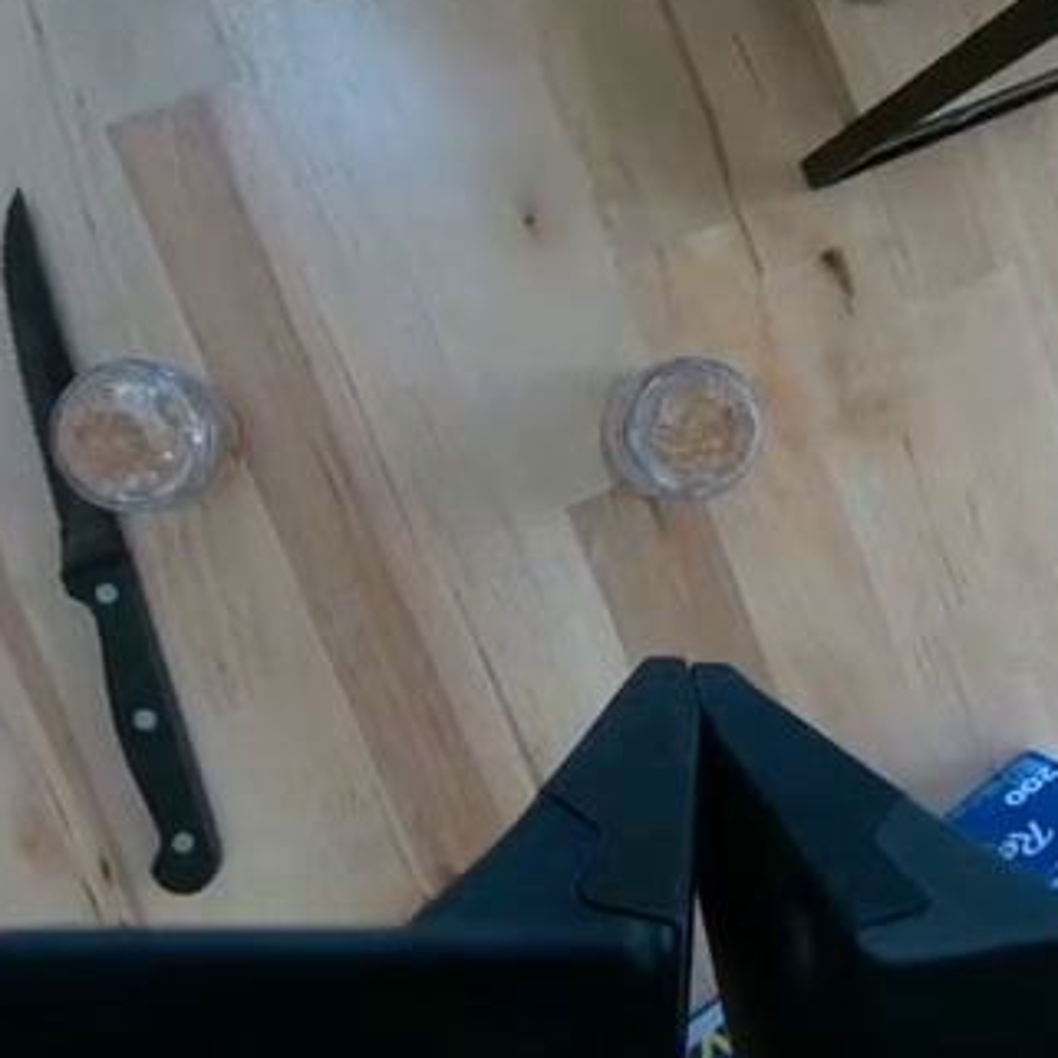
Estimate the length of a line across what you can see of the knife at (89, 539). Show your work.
Physical size: about 19.6 cm
Opposite edges: (4, 262), (196, 889)
Size in the image = sqrt((196 - 4)^2 + (889 - 262)^2) = 656 px
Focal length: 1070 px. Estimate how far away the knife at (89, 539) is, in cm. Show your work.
Depth = focal length * physical size / size in the image = 1070 * 19.6 / 656 = 32.0 cm
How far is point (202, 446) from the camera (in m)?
0.280
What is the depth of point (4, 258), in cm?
31.2
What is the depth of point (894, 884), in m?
0.062
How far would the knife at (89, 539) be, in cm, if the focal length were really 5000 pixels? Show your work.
Depth = focal length * physical size / size in the image = 5000 * 19.6 / 656 = 149.4 cm
